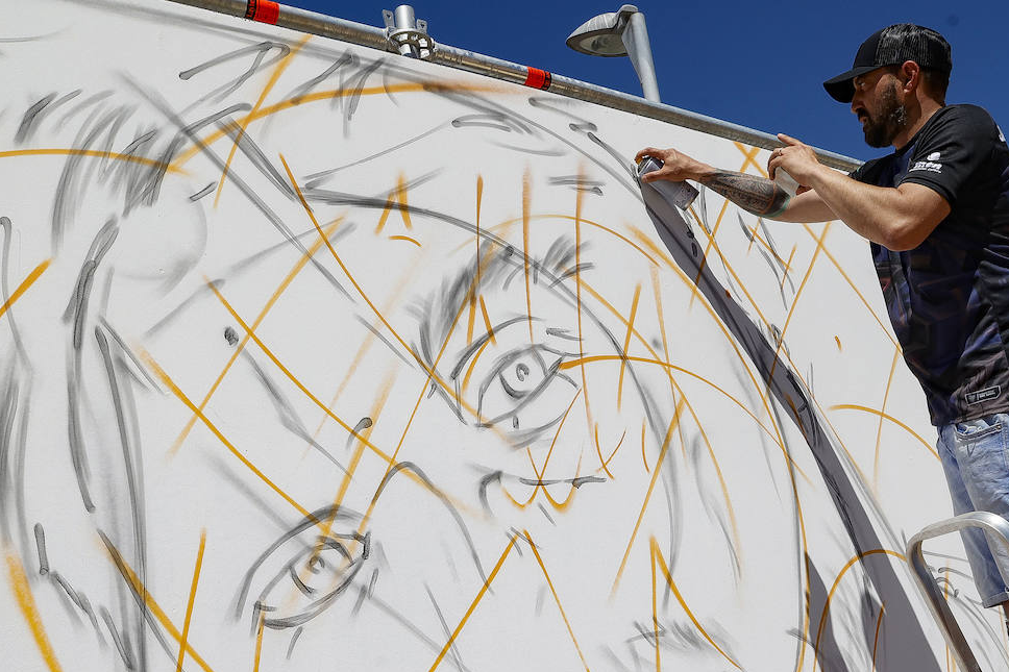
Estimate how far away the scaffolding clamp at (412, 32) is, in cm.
191.6
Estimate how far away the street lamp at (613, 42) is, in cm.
321.9
